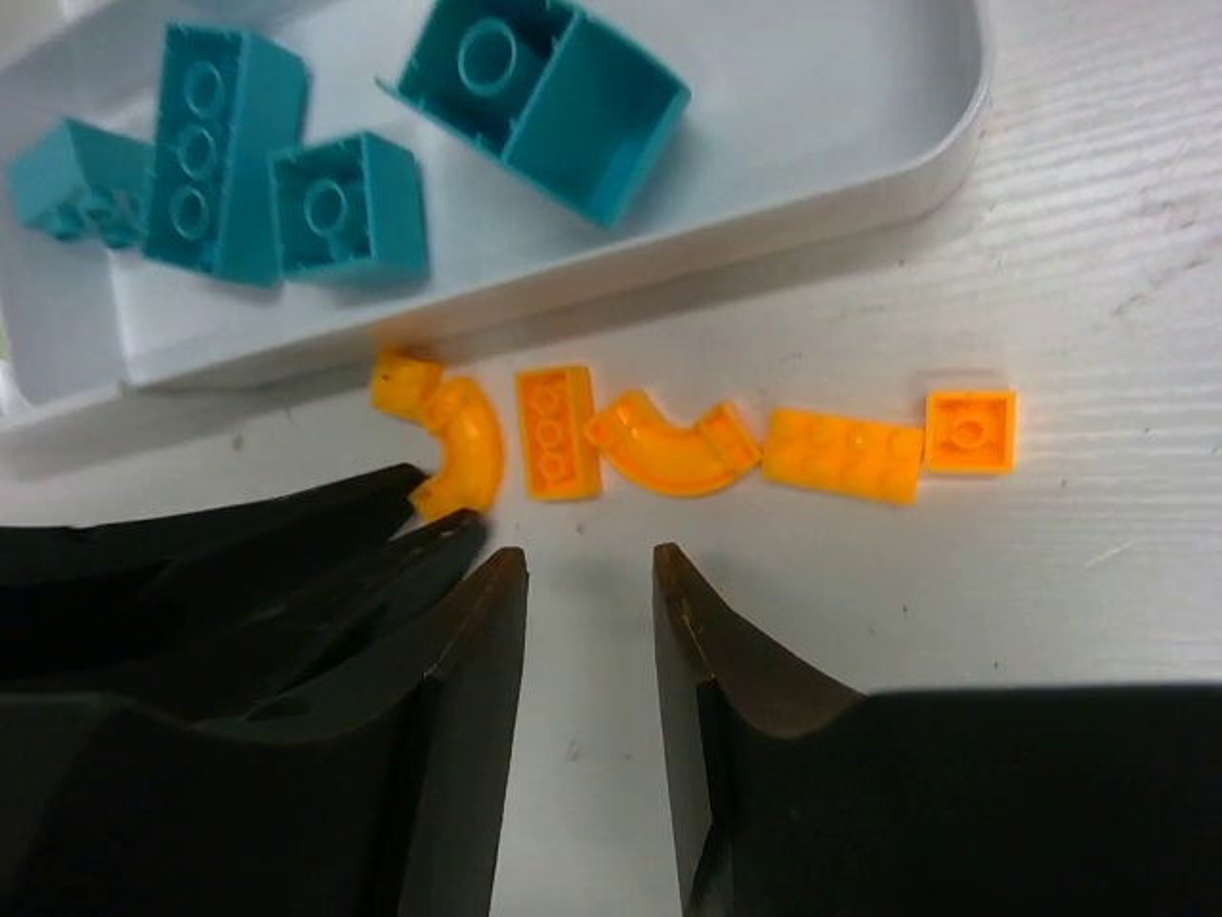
Question: Depth to the small orange curved lego seen at (673, 459), please. Tell me briefly.
Answer: The depth of the small orange curved lego seen at (673, 459) is 17.7 cm.

Question: Depth to the white tray, please. Tell me briefly.
Answer: The depth of the white tray is 15.9 cm.

Question: Depth to the small orange square seen at (969, 425), please. Tell me briefly.
Answer: The depth of the small orange square seen at (969, 425) is 14.9 cm.

Question: Depth to the orange brick seen at (850, 457), please. Tell me briefly.
Answer: The depth of the orange brick seen at (850, 457) is 15.8 cm.

Question: What's the grasp width for the orange brick seen at (850, 457)? Tell me briefly.
Answer: Measured across, the orange brick seen at (850, 457) comes to 1.5 cm.

Question: Can you estimate how long the orange brick seen at (850, 457) is? Tell me briefly.
Answer: The longest side of the orange brick seen at (850, 457) is approximately 3.2 cm.

